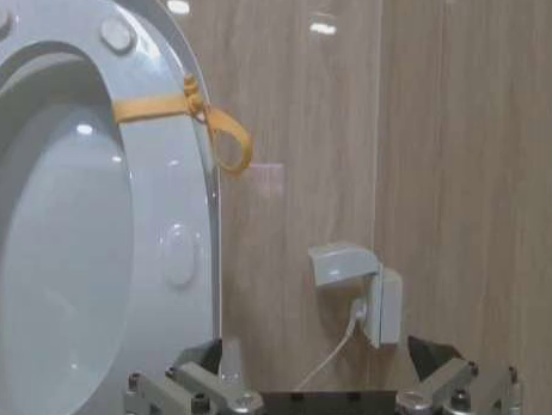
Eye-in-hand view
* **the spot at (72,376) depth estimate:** 17.4 in
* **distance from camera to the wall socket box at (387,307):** 25.6 in
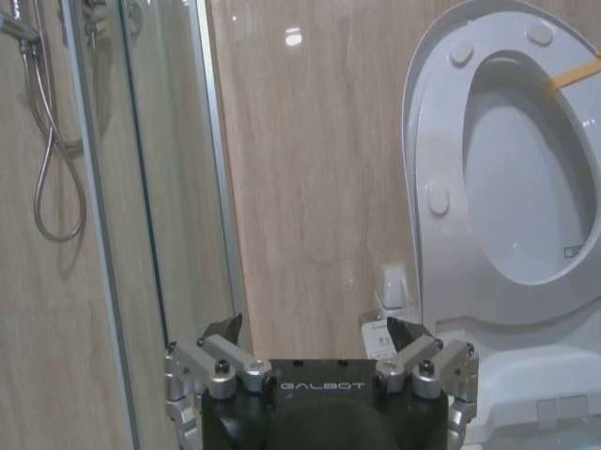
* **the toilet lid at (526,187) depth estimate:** 22.2 in
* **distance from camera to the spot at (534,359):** 20.0 in
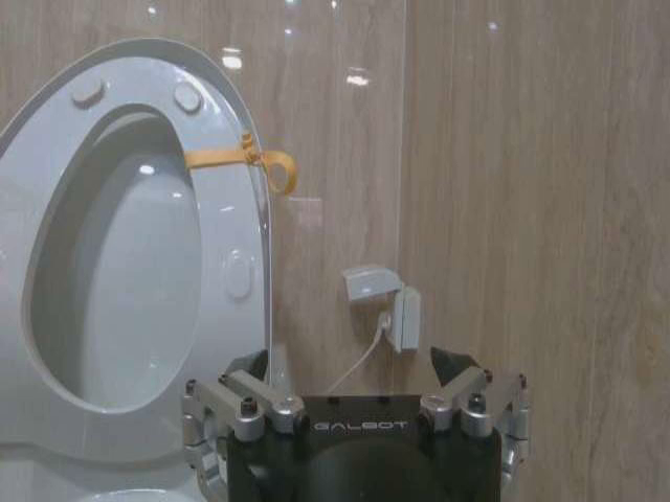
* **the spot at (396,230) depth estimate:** 32.5 in
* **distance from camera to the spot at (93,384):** 17.5 in
